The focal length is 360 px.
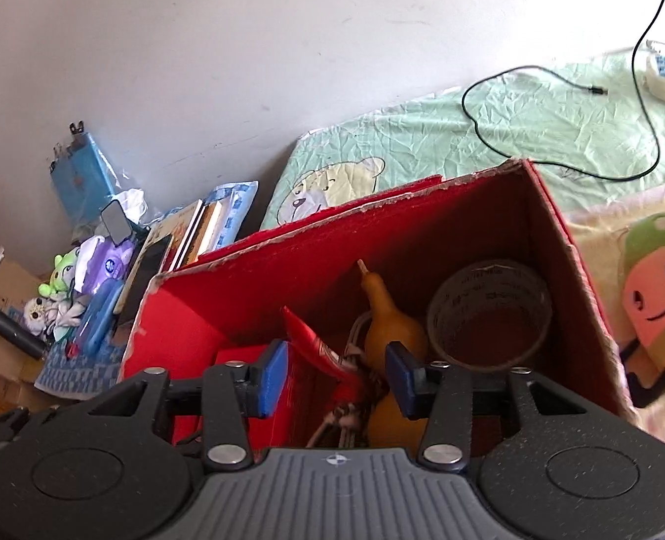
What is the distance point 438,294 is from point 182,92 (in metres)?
0.598

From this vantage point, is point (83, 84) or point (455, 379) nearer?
point (455, 379)

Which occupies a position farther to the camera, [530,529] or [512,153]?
[512,153]

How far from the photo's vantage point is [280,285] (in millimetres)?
279

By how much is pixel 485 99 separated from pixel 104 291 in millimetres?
723

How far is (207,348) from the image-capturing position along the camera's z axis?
1.060 ft

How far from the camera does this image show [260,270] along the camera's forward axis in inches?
10.50

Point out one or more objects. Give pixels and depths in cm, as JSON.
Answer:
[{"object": "yellow-orange gourd", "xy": [389, 327], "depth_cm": 21.9}, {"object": "crumpled red wrapper", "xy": [317, 347], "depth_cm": 23.7}, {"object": "green bear-print sheet", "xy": [386, 155], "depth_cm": 47.5}]

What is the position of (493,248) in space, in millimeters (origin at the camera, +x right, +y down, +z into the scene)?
(109, -14, 234)

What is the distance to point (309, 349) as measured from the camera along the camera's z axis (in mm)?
241

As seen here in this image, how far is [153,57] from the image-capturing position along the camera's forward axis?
0.524m

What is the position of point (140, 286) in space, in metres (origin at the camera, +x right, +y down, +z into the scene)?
(-0.291, 0.027, 0.507)

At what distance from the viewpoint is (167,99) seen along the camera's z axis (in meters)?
0.598

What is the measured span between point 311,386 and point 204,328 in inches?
4.45

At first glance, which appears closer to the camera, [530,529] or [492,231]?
[530,529]

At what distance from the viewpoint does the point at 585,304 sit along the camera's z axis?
124 mm

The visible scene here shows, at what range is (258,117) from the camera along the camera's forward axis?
2.016ft

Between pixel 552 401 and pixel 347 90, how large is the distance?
579 millimetres
